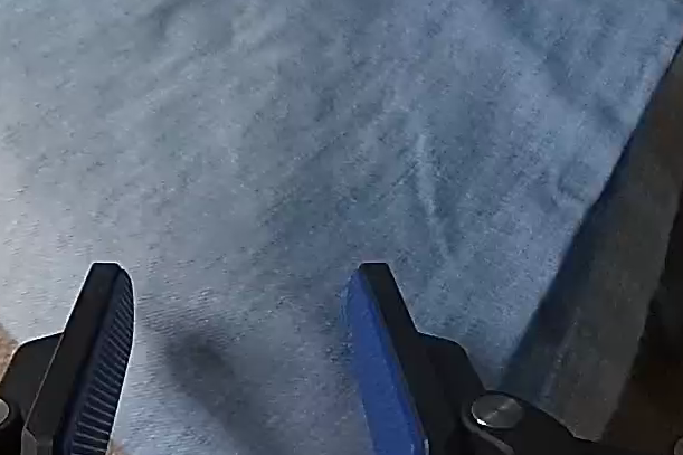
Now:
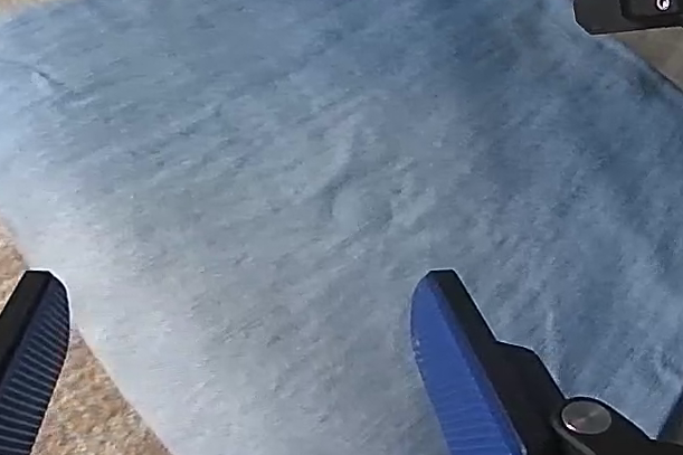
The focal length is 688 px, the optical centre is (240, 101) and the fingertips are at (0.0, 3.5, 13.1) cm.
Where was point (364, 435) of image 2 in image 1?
[204, 260]
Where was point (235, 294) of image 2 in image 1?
[53, 121]
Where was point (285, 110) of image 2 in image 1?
out of view
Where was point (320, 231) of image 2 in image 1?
[151, 52]
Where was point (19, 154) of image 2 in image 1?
out of view
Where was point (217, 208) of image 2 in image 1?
[37, 35]
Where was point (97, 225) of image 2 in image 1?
out of view
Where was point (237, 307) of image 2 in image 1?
[55, 134]
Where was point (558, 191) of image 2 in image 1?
[426, 10]
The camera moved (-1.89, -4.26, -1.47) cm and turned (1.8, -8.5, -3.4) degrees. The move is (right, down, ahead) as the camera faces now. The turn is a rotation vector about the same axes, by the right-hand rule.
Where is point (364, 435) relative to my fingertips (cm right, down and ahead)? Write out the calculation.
In image 1: (204, 260)
Lens distortion: too large to triangulate
Estimated depth ~ 15.0 cm
Right of the camera ~ 3.0 cm
Down from the camera ~ 8.1 cm
Offset = (right, down, depth) - fingertips = (3.0, 8.1, 15.0) - (0.0, 3.5, 13.1) = (3.0, 4.6, 1.9) cm
Would the fingertips close on that exact spot? no
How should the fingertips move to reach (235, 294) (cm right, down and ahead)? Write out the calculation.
In image 1: (53, 121)
Lens distortion: small
Without the rotation = (53, 121) rotated by (-1.8, 8.5, 3.4) degrees = (157, 134)
Shift in y = 134 - 294 = -160 px
Pixels from centre = 134 - 101 = 33 px
Depth = (focal length * move down - pixels from centre * move ahead) / shift = (688 * (-4.26) - 33 * (-1.47)) / (-160) = (-2930.88 - (-48.51)) / (-160) = -2882.37 / (-160) = 18.0 cm
Right of the camera ~ -0.1 cm
Down from the camera ~ 5.2 cm
Offset = (right, down, depth) - fingertips = (-0.1, 5.2, 18.0) - (0.0, 3.5, 13.1) = (-0.1, 1.7, 4.9) cm
Would the fingertips close on that exact spot? no
